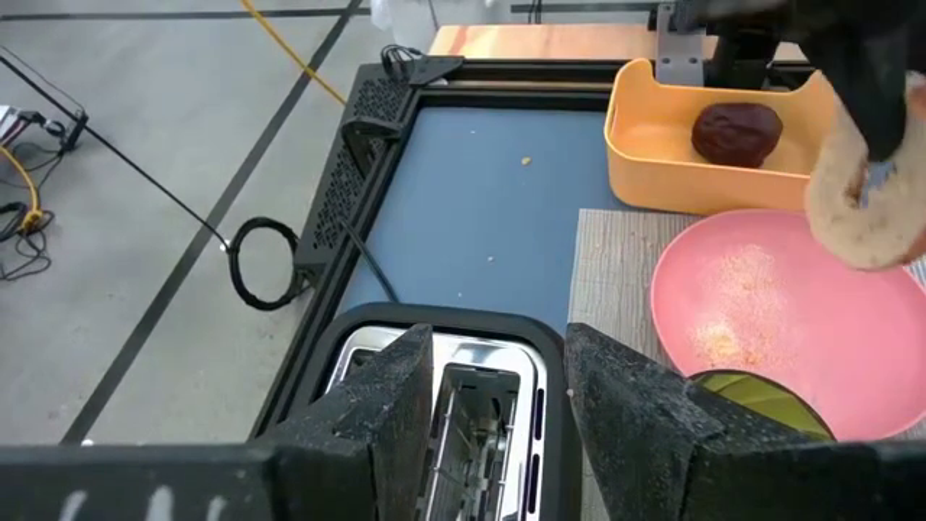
tcp to the seeded bread roll at (873, 236) along the approach axis, how far
roughly 130 millimetres
Operator question: is the seeded bread roll at (873, 236) to the gripper's left in this view? (Y/N)
N
